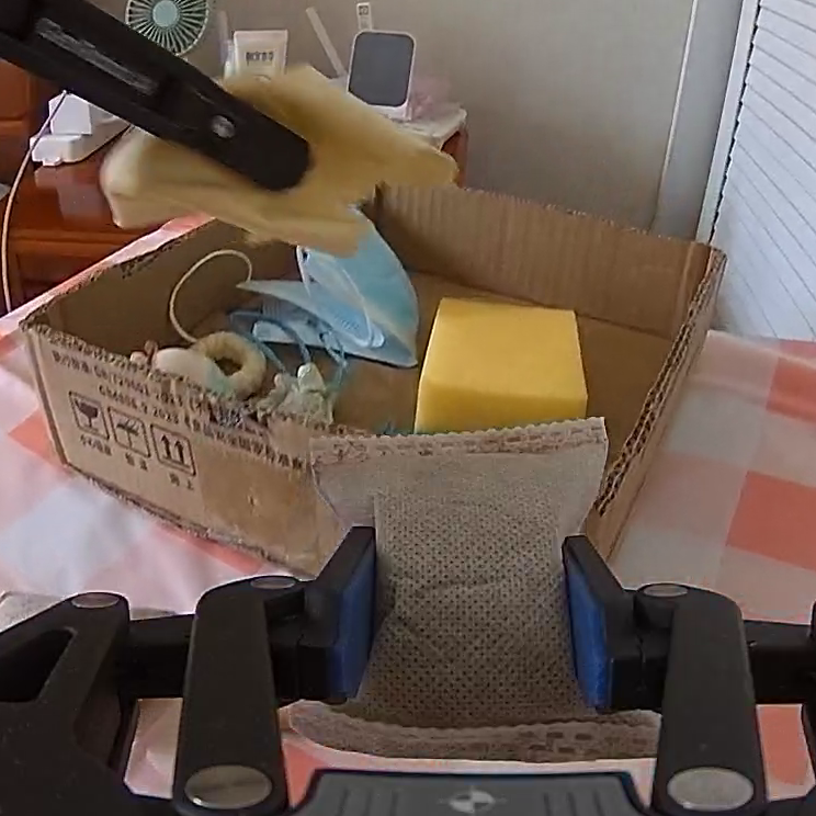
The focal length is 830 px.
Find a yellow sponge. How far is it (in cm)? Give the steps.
Location: (501, 364)
Opposite edges: (422, 365), (581, 365)
Apparent span = 581 - 422 = 159 px
Real span ~ 6.9 cm
Depth = focal length * real span / apparent span = 830 * 6.9 / 159 = 36.0 cm
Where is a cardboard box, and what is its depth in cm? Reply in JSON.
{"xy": [184, 453], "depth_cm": 30.2}
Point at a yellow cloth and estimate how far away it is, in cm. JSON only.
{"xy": [155, 181], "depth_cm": 21.9}
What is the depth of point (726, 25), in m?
0.933
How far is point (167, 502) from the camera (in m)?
0.324
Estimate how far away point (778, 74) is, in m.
0.818
